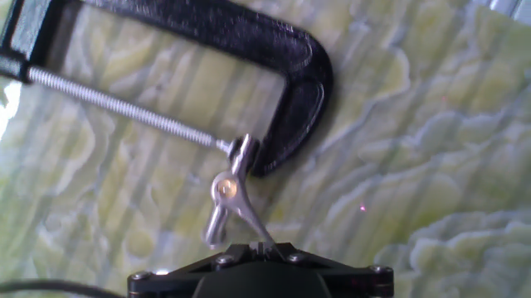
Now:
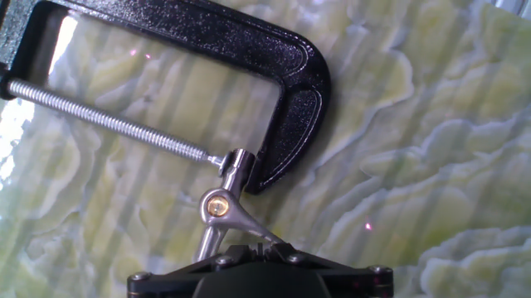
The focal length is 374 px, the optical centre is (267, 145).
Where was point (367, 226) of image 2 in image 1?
[362, 208]
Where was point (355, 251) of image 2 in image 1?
[350, 230]
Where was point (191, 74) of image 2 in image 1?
[200, 65]
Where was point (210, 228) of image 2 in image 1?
[218, 208]
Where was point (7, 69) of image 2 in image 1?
[27, 57]
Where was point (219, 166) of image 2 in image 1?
[226, 151]
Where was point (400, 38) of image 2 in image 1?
[399, 35]
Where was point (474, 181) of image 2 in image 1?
[462, 170]
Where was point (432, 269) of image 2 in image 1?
[421, 248]
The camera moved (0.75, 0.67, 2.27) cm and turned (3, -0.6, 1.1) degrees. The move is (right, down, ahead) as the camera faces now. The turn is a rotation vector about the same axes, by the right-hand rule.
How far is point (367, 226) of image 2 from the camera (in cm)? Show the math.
In image 1: (362, 208)
Lens distortion: small
Corrected for the turn = (362, 208) rotated by (-3, 0.6, -1.1) degrees = (369, 227)
Parallax in x = 369 − 367 = 2 px, too small to triangulate
Estimated depth ≈ 32.2 cm
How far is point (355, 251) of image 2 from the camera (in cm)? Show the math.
In image 1: (350, 230)
Lens distortion: small
Corrected for the turn = (350, 230) rotated by (-3, 0.6, -1.1) degrees = (357, 249)
Parallax in x = 357 − 355 = 2 px, too small to triangulate
Estimated depth ≈ 32.3 cm
